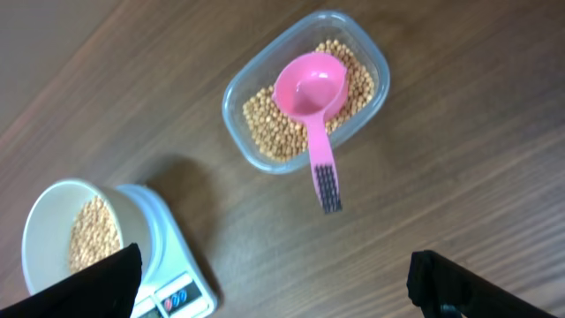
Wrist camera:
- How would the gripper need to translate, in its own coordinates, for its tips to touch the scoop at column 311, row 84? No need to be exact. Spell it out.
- thirty-two millimetres to the right, sixteen millimetres up and two hundred forty-three millimetres forward
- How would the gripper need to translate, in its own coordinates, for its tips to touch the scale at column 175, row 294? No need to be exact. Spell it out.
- one hundred thirty-eight millimetres to the left, two hundred forty-seven millimetres down and one hundred ninety-three millimetres forward
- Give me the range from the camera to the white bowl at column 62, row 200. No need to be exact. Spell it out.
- three hundred sixty-six millimetres
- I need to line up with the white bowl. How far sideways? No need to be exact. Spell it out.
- two hundred eighty-three millimetres to the left
